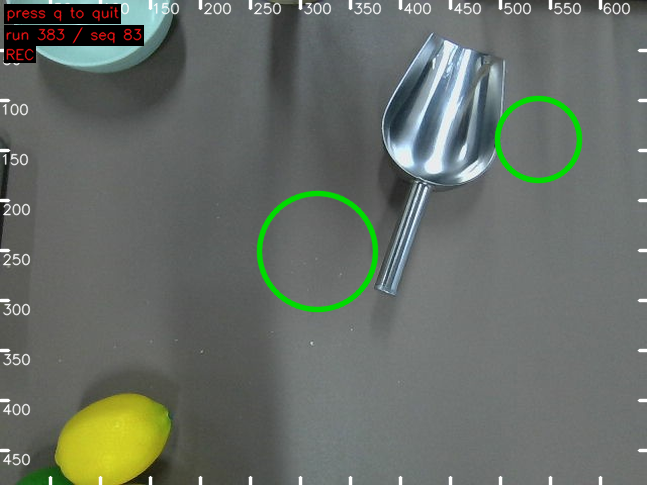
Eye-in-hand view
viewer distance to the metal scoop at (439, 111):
0.406 metres.
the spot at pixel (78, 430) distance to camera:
0.356 metres.
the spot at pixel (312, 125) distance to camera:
0.427 metres.
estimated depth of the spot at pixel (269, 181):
0.424 metres.
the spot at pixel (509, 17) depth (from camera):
0.434 metres.
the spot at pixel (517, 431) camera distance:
0.412 metres.
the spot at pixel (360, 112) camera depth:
0.428 metres.
